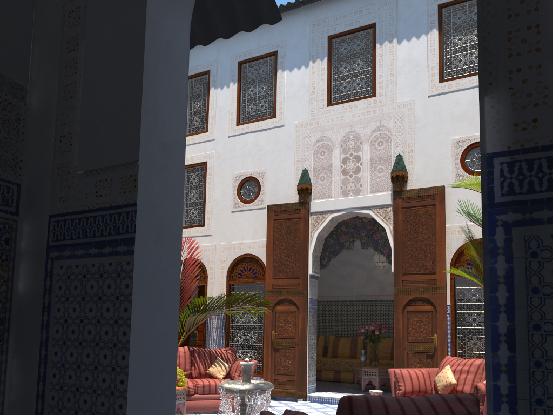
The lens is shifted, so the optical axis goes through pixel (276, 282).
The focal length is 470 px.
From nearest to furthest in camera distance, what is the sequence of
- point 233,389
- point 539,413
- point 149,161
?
1. point 539,413
2. point 149,161
3. point 233,389

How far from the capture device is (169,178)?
1063 millimetres

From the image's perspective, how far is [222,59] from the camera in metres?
6.99

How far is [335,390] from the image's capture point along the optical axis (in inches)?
252

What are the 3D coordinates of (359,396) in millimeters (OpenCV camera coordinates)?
(277, 381, 1580)

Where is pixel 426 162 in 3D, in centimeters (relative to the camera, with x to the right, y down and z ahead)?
(173, -138, 547)

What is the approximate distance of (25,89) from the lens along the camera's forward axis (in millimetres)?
1413

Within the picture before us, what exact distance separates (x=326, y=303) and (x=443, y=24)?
4.59 m

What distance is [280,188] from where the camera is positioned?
633 cm

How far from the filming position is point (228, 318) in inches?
257

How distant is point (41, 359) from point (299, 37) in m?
6.31

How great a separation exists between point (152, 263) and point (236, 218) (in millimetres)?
5665

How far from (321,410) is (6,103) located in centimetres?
452

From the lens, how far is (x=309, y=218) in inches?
239

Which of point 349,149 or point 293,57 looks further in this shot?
point 293,57

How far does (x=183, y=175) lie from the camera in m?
1.11

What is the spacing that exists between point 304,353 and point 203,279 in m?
1.90

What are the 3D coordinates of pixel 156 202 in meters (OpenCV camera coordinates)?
(-0.26, -0.17, 1.02)

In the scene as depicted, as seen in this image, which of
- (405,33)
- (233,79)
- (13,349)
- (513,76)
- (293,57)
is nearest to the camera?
(513,76)

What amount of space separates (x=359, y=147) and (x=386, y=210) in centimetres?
90

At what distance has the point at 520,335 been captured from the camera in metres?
0.76

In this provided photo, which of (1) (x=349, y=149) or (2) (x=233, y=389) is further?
(1) (x=349, y=149)
